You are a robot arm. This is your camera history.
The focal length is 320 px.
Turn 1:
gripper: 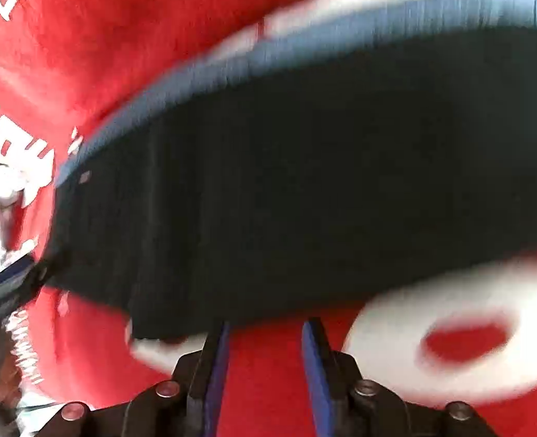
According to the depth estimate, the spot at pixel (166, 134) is 23.3 cm from the camera.
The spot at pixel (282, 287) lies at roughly 15.8 cm from the camera.
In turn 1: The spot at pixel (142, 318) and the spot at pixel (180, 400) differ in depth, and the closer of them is the spot at pixel (180, 400).
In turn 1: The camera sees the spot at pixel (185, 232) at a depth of 19.9 cm.
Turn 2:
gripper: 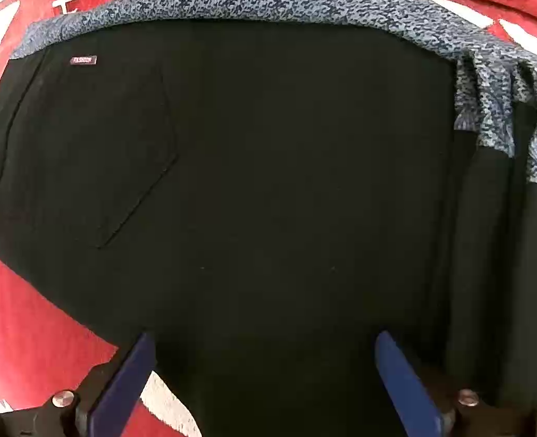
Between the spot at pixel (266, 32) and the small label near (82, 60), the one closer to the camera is the spot at pixel (266, 32).
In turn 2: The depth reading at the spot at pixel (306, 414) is 11.2 cm.
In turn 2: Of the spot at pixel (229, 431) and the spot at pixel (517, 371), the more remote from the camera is the spot at pixel (229, 431).
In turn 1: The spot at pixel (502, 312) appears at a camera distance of 10.5 cm.
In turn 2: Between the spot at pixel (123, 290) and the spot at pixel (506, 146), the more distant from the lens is the spot at pixel (123, 290).
